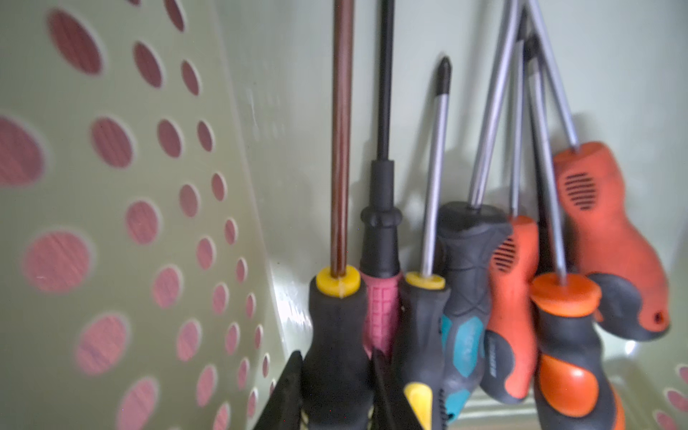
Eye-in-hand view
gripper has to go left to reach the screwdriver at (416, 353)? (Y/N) N.
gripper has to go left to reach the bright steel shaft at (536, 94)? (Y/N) N.
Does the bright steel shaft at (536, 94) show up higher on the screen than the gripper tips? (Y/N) Y.
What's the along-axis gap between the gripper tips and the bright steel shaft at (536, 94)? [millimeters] 39
